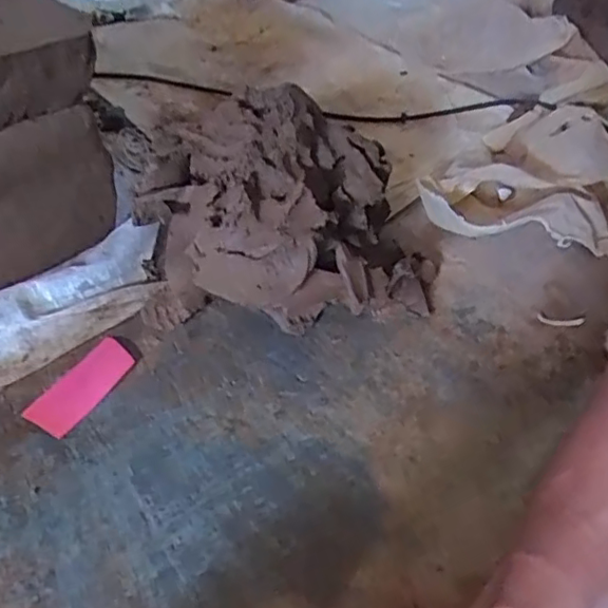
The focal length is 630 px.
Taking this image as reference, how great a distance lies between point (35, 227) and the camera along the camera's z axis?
632 millimetres

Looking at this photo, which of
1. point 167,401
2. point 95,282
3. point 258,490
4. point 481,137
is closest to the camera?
point 258,490

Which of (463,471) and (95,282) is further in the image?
(95,282)

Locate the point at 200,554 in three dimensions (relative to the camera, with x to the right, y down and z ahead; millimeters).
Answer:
(-81, 196, 495)

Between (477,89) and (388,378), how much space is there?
1.808 feet

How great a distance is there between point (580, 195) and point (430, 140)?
0.236 metres

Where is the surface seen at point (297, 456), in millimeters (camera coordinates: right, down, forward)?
(-6, 133, 555)

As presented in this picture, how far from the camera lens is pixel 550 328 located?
0.660 meters

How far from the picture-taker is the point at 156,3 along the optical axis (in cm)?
120.3

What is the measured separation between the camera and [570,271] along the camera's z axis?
0.705 m

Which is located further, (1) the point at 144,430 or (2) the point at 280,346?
(2) the point at 280,346

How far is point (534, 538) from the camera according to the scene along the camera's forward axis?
34.8 cm

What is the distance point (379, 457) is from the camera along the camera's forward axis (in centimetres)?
55.7

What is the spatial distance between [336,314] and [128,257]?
0.759ft

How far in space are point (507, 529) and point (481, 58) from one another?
2.476ft

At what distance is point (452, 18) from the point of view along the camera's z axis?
108.2 centimetres

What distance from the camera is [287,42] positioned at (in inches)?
42.06

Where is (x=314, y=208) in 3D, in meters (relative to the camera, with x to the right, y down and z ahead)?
(0.009, -0.086, 0.575)

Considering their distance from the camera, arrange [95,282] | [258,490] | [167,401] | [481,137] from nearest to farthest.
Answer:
[258,490], [167,401], [95,282], [481,137]

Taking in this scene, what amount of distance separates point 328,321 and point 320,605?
27.5cm

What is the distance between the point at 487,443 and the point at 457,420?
1.31 inches

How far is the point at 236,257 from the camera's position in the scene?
0.573m
